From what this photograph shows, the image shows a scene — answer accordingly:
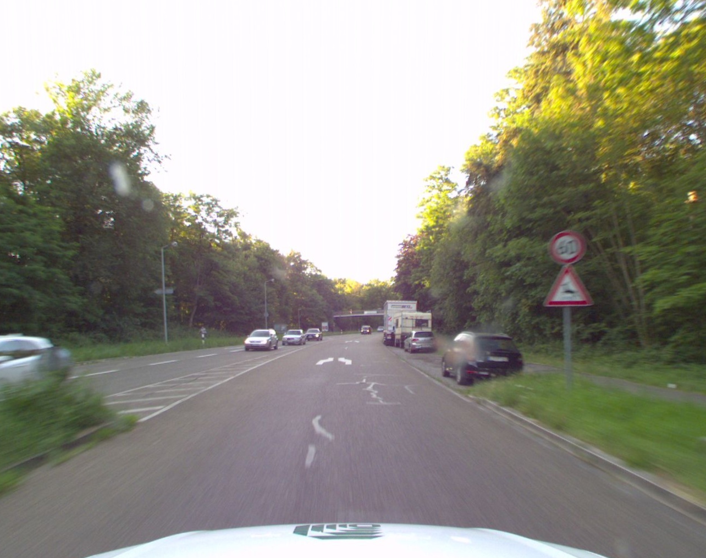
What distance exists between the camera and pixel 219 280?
65065 mm

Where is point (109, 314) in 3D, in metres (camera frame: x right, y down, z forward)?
(-19.57, 2.88, 41.72)

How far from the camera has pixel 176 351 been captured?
34.9 m

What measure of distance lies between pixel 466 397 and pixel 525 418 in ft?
11.4

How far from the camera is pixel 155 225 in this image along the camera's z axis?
132 feet

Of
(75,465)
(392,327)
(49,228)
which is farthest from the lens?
(392,327)

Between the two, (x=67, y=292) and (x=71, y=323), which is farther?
(x=71, y=323)

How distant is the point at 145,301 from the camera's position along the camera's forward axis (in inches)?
1950

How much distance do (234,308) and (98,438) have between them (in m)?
62.4

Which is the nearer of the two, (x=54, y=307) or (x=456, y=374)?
(x=456, y=374)

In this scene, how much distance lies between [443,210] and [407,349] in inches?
778

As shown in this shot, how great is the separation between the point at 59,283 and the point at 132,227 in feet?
25.7

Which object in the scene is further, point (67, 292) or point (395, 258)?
point (395, 258)

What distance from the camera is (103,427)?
748 centimetres

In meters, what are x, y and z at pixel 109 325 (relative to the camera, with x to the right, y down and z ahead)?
(-18.63, 3.56, 39.61)

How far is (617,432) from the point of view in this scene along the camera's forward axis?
610 cm

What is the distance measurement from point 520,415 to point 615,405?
1336mm

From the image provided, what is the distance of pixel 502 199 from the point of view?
22373mm

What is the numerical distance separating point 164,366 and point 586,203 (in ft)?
59.7

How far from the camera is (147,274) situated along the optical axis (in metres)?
41.2

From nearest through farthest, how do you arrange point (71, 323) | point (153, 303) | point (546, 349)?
point (546, 349), point (71, 323), point (153, 303)

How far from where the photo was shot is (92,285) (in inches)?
1601

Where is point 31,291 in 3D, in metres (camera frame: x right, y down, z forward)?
(-17.24, 0.70, 27.74)
